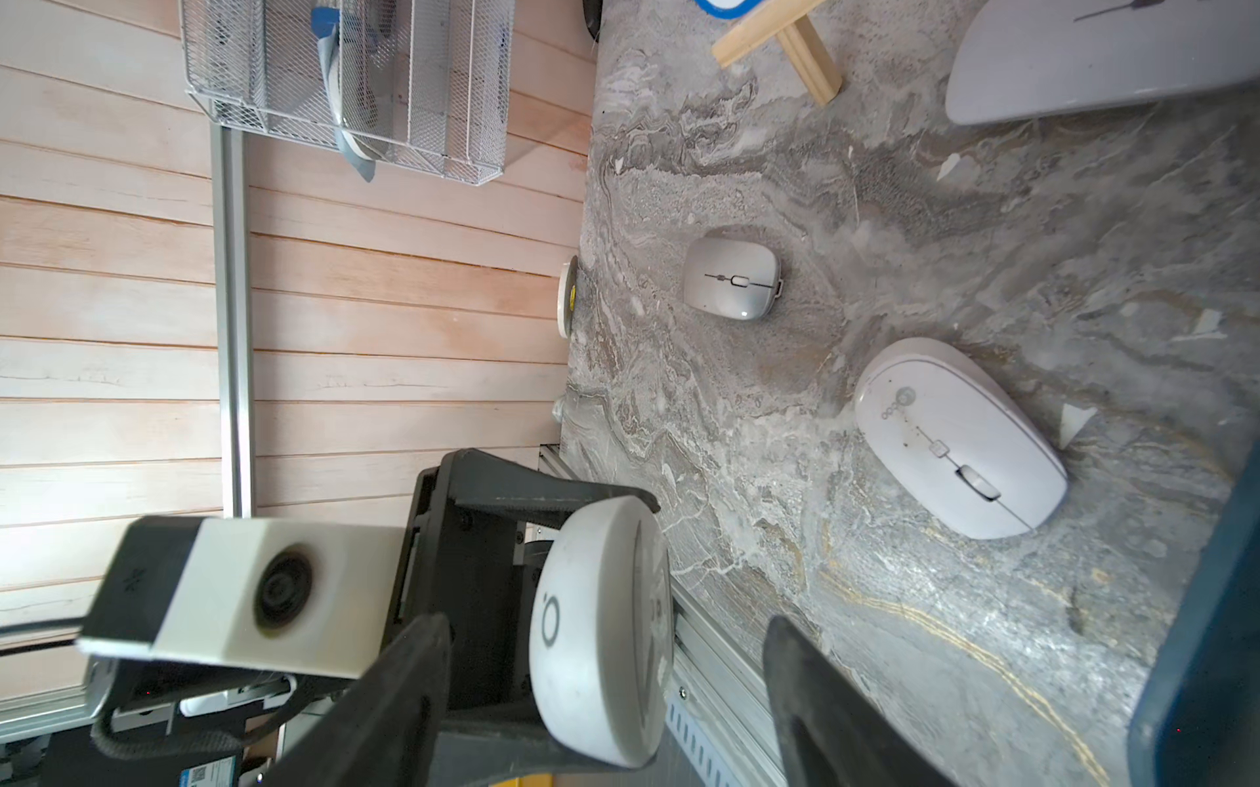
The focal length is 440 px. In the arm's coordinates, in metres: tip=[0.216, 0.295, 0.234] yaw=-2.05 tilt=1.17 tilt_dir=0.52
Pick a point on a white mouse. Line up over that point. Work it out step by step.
White mouse: at (942, 424)
Spot straight below the gripper: (1062, 528)
Offset right in the picture ~ -0.031 m
Offset up in the picture ~ 0.042 m
Picture right, in the arm's axes = (cos(yaw), sin(yaw)) = (cos(-2.05), sin(-2.05)) = (-0.461, -0.887)
Picture up, in the arm's axes = (-sin(yaw), cos(yaw)) = (0.887, -0.461)
Move = offset right * picture right + offset up * picture up = -0.031 * (-0.461, -0.887) + 0.042 * (0.887, -0.461) = (0.052, 0.008) m
Target = tip + move = (0.216, 0.295) + (0.052, 0.008) = (0.268, 0.303) m
Distance to move = sqrt(0.052**2 + 0.008**2) = 0.053 m
Already lined up (within 0.02 m)? 0.053 >= 0.02, so no
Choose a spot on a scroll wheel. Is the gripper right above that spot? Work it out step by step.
Scroll wheel: at (968, 473)
Spot straight below the gripper: (1062, 528)
Offset right in the picture ~ -0.024 m
Offset up in the picture ~ 0.020 m
Picture right, in the arm's axes = (cos(yaw), sin(yaw)) = (cos(-2.05), sin(-2.05)) = (-0.461, -0.887)
Picture up, in the arm's axes = (-sin(yaw), cos(yaw)) = (0.887, -0.461)
Move = offset right * picture right + offset up * picture up = -0.024 * (-0.461, -0.887) + 0.020 * (0.887, -0.461) = (0.029, 0.012) m
Target = tip + move = (0.216, 0.295) + (0.029, 0.012) = (0.245, 0.307) m
Distance to move = sqrt(0.029**2 + 0.012**2) = 0.031 m
Lined up (within 0.02 m)? 0.031 >= 0.02, so no
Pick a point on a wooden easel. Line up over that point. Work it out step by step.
Wooden easel: at (811, 61)
Spot straight below the gripper: (1062, 528)
Offset right in the picture ~ -0.092 m
Offset up in the picture ~ 0.253 m
Picture right, in the arm's axes = (cos(yaw), sin(yaw)) = (cos(-2.05), sin(-2.05)) = (-0.461, -0.887)
Picture up, in the arm's axes = (-sin(yaw), cos(yaw)) = (0.887, -0.461)
Move = offset right * picture right + offset up * picture up = -0.092 * (-0.461, -0.887) + 0.253 * (0.887, -0.461) = (0.267, -0.035) m
Target = tip + move = (0.216, 0.295) + (0.267, -0.035) = (0.483, 0.260) m
Distance to move = sqrt(0.267**2 + (-0.035)**2) = 0.269 m
Already lined up (within 0.02 m)? 0.269 >= 0.02, so no
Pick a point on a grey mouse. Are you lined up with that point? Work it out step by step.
Grey mouse: at (732, 285)
Spot straight below the gripper: (1062, 528)
Offset right in the picture ~ -0.173 m
Offset up in the picture ~ 0.141 m
Picture right, in the arm's axes = (cos(yaw), sin(yaw)) = (cos(-2.05), sin(-2.05)) = (-0.461, -0.887)
Picture up, in the arm's axes = (-sin(yaw), cos(yaw)) = (0.887, -0.461)
Move = offset right * picture right + offset up * picture up = -0.173 * (-0.461, -0.887) + 0.141 * (0.887, -0.461) = (0.205, 0.088) m
Target = tip + move = (0.216, 0.295) + (0.205, 0.088) = (0.421, 0.383) m
Distance to move = sqrt(0.205**2 + 0.088**2) = 0.223 m
Lined up (within 0.02 m)? 0.223 >= 0.02, so no
